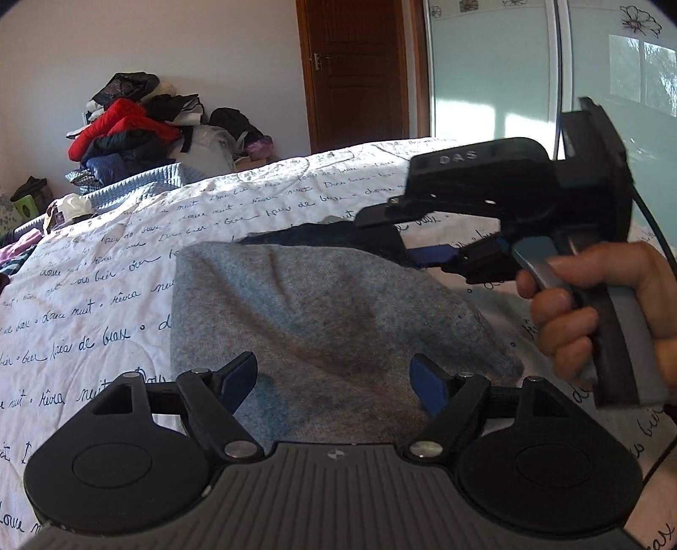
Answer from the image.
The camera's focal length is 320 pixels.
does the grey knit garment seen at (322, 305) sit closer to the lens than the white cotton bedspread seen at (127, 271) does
yes

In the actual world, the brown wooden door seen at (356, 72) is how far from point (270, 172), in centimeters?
Approximately 212.6 centimeters.

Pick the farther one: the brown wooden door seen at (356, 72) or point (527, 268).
The brown wooden door seen at (356, 72) is farther.

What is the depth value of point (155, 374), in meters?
Maybe 0.218 meters.

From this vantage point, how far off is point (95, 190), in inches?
Looks like 53.5 inches.

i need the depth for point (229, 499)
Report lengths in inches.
I'd say 1.7 inches.

